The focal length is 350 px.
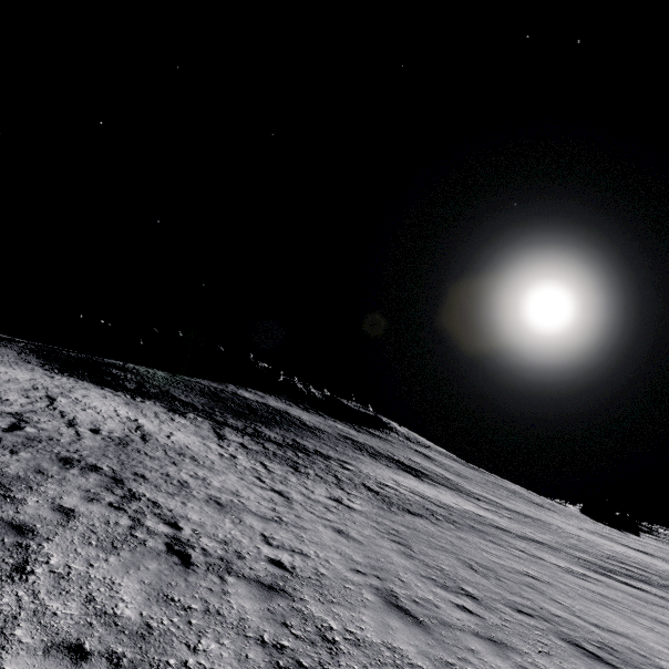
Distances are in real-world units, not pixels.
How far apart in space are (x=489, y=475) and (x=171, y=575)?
80.7 metres

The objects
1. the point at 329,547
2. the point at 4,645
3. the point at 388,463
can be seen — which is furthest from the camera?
the point at 388,463

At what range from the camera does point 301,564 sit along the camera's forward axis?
739 centimetres

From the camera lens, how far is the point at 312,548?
8.54 metres

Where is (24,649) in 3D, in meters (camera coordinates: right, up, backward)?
(-2.94, -3.02, -3.35)

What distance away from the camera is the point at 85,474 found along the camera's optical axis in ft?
29.8

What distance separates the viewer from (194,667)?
376cm

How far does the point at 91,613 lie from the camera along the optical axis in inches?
162

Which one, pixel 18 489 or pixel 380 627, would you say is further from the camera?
pixel 18 489

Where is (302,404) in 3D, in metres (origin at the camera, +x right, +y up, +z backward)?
(-5.71, -13.04, -63.53)

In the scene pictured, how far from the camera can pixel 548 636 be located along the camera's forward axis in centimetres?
744

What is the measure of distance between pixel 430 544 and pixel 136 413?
1830 cm

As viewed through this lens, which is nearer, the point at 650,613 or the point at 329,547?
the point at 329,547

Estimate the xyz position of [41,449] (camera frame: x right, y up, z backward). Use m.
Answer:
(-8.55, -3.41, -10.23)

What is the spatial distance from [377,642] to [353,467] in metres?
23.0

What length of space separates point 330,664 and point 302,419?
42374 millimetres

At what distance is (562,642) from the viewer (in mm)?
7300

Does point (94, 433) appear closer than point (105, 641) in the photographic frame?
No

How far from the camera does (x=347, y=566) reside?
26.4ft

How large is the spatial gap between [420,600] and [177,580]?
4.88m

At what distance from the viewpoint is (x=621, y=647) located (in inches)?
317

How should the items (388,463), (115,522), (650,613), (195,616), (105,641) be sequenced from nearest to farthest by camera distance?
(105,641)
(195,616)
(115,522)
(650,613)
(388,463)

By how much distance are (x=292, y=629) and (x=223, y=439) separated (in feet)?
62.8
